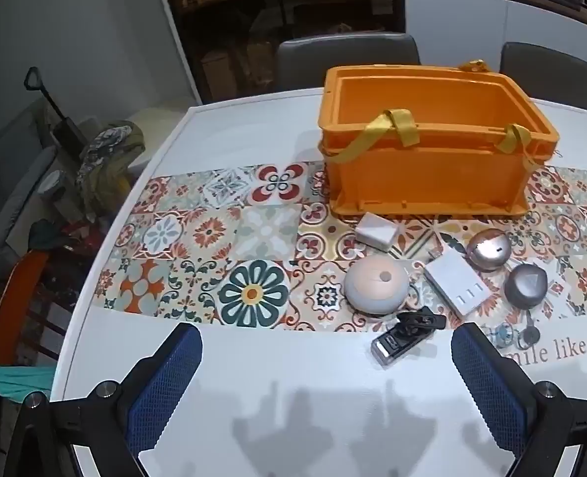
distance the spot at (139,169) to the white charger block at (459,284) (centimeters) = 124.2
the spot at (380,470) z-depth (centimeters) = 21.9
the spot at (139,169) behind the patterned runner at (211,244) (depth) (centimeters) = 71.6
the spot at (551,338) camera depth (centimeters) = 24.3
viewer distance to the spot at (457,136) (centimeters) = 27.9
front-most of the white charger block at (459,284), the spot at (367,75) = white charger block at (459,284)
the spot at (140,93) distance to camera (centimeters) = 147.6
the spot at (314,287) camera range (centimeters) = 35.8
